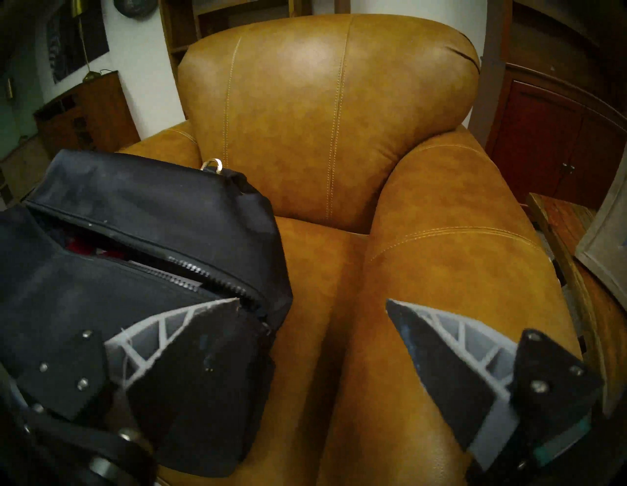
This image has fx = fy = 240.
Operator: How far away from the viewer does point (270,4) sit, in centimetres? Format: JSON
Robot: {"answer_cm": 108.5}
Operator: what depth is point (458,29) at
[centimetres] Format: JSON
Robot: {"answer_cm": 98.7}
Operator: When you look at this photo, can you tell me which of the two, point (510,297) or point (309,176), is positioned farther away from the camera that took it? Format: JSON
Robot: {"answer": "point (309,176)"}
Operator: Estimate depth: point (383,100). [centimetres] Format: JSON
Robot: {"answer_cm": 46.2}
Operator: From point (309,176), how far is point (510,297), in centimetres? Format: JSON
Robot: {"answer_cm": 44.3}
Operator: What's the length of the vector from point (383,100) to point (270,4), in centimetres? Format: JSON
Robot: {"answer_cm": 123.2}
